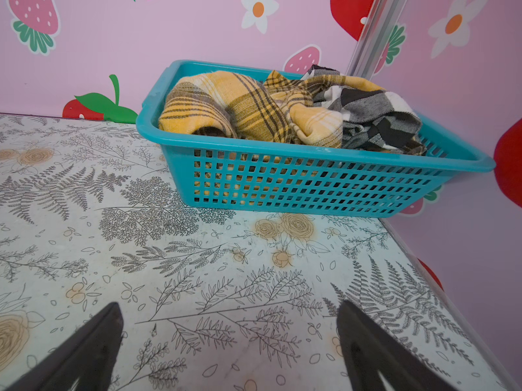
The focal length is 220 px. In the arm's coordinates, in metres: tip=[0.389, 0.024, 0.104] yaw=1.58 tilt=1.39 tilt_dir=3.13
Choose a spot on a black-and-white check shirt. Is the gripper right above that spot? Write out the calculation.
Black-and-white check shirt: pixel (370, 115)
Where the gripper would land: (211, 384)
Error right in the picture ≈ 0.139 m
Error up in the picture ≈ 0.170 m
Picture right, in the arm's axes = (cos(yaw), sin(yaw)) = (cos(1.58), sin(1.58)) = (-0.009, 1.000)
Picture up, in the arm's axes = (-sin(yaw), cos(yaw)) = (-1.000, -0.009)
Move = error right · picture right + error up · picture up = 0.139 · (-0.009, 1.000) + 0.170 · (-1.000, -0.009) = (-0.171, 0.137) m
Goal = tip + move = (0.389, 0.024) + (-0.171, 0.137) = (0.218, 0.161) m
Length of the move = √((-0.171)² + 0.137²) = 0.219 m
Lined up (within 0.02 m)? 0.219 ≥ 0.02, so no
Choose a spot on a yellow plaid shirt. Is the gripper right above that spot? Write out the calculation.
Yellow plaid shirt: pixel (242, 108)
Where the gripper would land: (211, 384)
Error right in the picture ≈ 0.015 m
Error up in the picture ≈ 0.198 m
Picture right, in the arm's axes = (cos(yaw), sin(yaw)) = (cos(1.58), sin(1.58)) = (-0.009, 1.000)
Picture up, in the arm's axes = (-sin(yaw), cos(yaw)) = (-1.000, -0.009)
Move = error right · picture right + error up · picture up = 0.015 · (-0.009, 1.000) + 0.198 · (-1.000, -0.009) = (-0.198, 0.013) m
Goal = tip + move = (0.389, 0.024) + (-0.198, 0.013) = (0.191, 0.037) m
Length of the move = √((-0.198)² + 0.013²) = 0.198 m
Lined up (within 0.02 m)? 0.198 ≥ 0.02, so no
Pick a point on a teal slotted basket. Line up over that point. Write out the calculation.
Teal slotted basket: pixel (293, 183)
Where the gripper would land: (211, 384)
Error right in the picture ≈ 0.073 m
Error up in the picture ≈ 0.143 m
Picture right, in the arm's axes = (cos(yaw), sin(yaw)) = (cos(1.58), sin(1.58)) = (-0.009, 1.000)
Picture up, in the arm's axes = (-sin(yaw), cos(yaw)) = (-1.000, -0.009)
Move = error right · picture right + error up · picture up = 0.073 · (-0.009, 1.000) + 0.143 · (-1.000, -0.009) = (-0.144, 0.072) m
Goal = tip + move = (0.389, 0.024) + (-0.144, 0.072) = (0.245, 0.096) m
Length of the move = √((-0.144)² + 0.072²) = 0.161 m
Already lined up (within 0.02 m)? 0.161 ≥ 0.02, so no
